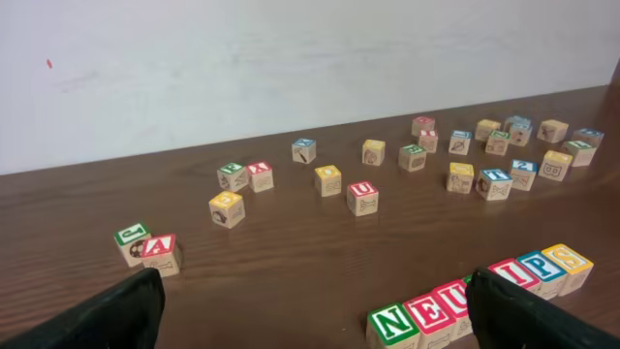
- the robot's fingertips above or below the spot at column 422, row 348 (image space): Above.
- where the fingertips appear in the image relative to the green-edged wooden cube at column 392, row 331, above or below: Above.
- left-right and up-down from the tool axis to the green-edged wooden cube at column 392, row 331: 0.060 m to the right / 0.133 m down.
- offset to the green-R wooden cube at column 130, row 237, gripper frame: 0.192 m to the left / 0.132 m down / 0.195 m forward.
